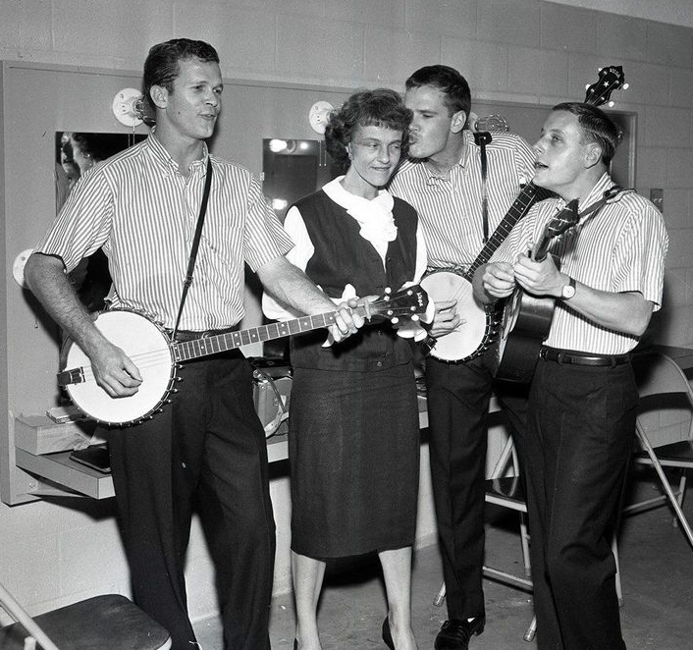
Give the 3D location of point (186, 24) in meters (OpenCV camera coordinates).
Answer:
(-0.56, -1.06, 3.56)

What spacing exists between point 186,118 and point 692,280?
3.74 m

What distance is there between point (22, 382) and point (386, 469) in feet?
4.02

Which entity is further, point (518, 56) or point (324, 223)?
point (518, 56)

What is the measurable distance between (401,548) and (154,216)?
132 cm

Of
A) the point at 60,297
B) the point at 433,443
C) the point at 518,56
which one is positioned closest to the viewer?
the point at 60,297

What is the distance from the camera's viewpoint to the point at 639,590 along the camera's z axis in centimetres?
417

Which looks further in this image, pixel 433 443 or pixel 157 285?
pixel 433 443

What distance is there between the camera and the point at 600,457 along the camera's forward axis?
2.96 m

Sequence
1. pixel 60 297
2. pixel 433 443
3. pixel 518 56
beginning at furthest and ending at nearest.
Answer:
pixel 518 56
pixel 433 443
pixel 60 297

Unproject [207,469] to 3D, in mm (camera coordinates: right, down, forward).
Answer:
(-423, 441, 3068)

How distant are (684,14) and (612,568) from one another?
3.85m

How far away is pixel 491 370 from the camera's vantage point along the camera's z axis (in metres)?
3.46

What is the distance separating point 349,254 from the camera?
3.17m

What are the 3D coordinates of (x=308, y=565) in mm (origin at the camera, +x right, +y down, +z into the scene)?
(-122, 773, 3245)

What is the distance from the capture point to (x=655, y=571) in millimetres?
4359

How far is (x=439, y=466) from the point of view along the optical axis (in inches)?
142

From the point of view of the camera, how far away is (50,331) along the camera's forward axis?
334cm

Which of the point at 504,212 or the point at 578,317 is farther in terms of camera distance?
the point at 504,212

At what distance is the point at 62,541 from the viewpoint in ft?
11.7

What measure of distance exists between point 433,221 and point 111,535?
1639mm

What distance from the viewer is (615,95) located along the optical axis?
211 inches

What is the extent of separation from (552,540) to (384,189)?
4.33 ft
